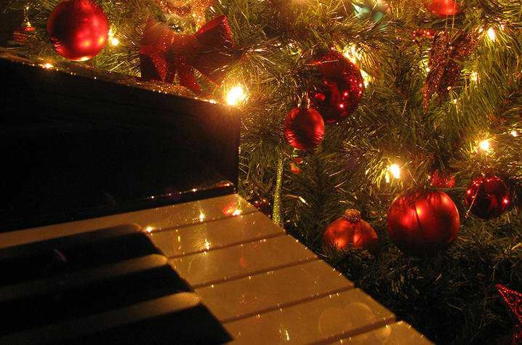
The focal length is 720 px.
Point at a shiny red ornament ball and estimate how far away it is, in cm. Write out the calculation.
Position in the image: (336, 86)
Endpoints: (334, 121), (338, 51)
Apparent span = √((338 − 334)² + (121 − 51)²) = 70 px
True span ≈ 6.1 cm
Distance from the camera = focal length × true span ÷ apparent span = 720 × 6.1 ÷ 70 = 62.7 cm
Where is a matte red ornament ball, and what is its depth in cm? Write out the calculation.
Position in the image: (423, 221)
Endpoints: (387, 226), (458, 216)
Apparent span = √((458 − 387)² + (226 − 216)²) = 72 px
True span ≈ 6.4 cm
Distance from the camera = focal length × true span ÷ apparent span = 720 × 6.4 ÷ 72 = 64.0 cm
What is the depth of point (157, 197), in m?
0.473
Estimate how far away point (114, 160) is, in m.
0.484
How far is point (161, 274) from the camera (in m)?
0.420
